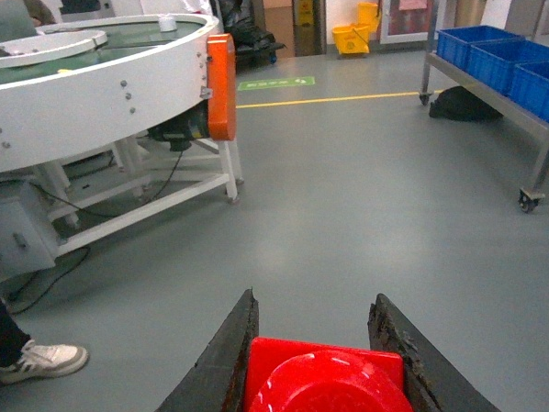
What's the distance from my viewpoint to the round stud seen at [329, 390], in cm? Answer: The estimated depth of the round stud seen at [329, 390] from the camera is 6.5 cm.
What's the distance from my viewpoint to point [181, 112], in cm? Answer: The estimated depth of point [181, 112] from the camera is 142.5 cm.
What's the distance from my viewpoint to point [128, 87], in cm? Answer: The estimated depth of point [128, 87] from the camera is 122.6 cm.
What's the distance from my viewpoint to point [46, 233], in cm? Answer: The estimated depth of point [46, 233] from the camera is 140.4 cm.
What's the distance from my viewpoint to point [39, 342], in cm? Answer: The estimated depth of point [39, 342] from the camera is 132.0 cm.
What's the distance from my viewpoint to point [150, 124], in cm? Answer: The estimated depth of point [150, 124] from the camera is 132.0 cm.
